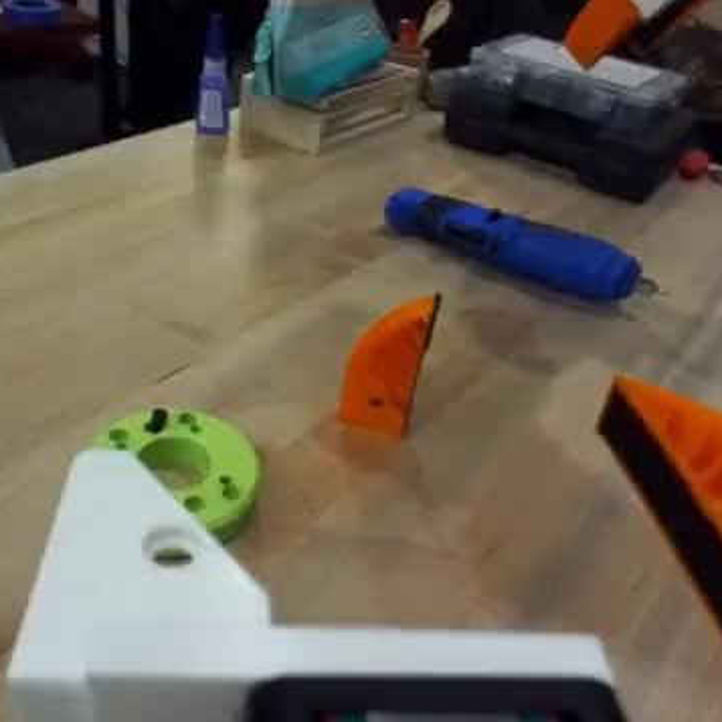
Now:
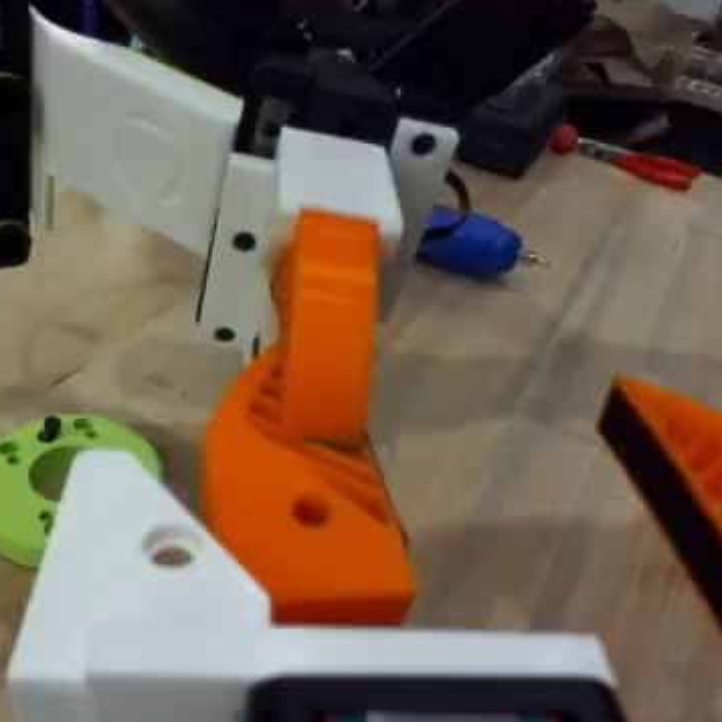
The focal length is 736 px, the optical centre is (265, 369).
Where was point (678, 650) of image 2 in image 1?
out of view
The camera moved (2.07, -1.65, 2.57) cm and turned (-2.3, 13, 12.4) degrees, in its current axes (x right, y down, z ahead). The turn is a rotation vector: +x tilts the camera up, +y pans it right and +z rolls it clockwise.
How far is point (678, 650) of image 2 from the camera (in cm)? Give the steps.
Match in image 1: out of view, so can't triangulate
Depth by eye ≈ 34.0 cm
